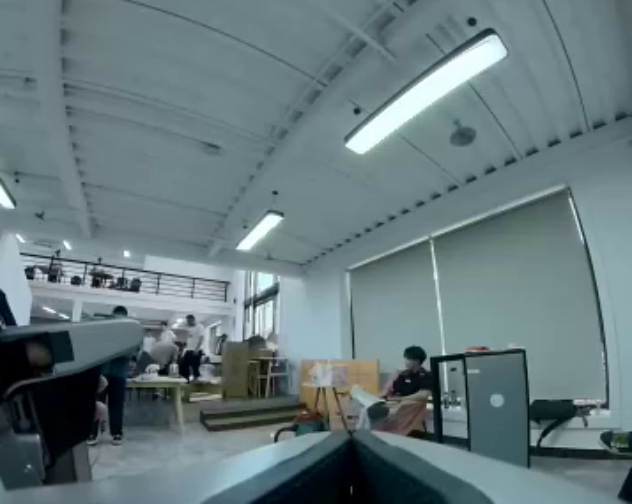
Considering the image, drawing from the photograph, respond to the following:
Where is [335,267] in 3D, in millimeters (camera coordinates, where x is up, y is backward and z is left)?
(-272, -4634, -334)

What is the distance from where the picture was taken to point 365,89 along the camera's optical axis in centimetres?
184.8

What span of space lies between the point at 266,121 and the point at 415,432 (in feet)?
11.949

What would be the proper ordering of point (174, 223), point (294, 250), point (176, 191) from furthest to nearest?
point (294, 250) → point (174, 223) → point (176, 191)

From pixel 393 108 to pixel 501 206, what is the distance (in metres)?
1.792

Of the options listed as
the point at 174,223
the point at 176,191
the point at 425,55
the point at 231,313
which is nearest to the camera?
the point at 425,55

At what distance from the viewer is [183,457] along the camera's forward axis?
218.0 centimetres

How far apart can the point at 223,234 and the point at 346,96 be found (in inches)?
107.55

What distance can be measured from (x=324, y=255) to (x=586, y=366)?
4.197 meters

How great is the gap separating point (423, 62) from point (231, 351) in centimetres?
516.9

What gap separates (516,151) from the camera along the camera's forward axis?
2.204 meters

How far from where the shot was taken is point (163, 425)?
3.251m

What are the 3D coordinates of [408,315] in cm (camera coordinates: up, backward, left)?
(-86.7, -348.0, -127.1)

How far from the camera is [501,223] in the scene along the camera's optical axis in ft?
8.618

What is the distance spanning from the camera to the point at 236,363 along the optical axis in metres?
4.859

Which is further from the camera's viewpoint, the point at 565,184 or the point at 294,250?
the point at 294,250

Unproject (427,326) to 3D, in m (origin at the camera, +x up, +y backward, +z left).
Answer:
(-0.947, -3.189, -1.448)

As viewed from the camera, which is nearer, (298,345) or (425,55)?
(425,55)

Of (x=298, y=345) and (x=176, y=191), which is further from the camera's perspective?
(x=298, y=345)

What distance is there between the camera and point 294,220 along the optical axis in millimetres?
3748

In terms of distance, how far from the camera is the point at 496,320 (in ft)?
8.102

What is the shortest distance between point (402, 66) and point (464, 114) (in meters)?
0.702

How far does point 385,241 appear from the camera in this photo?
379.7 cm
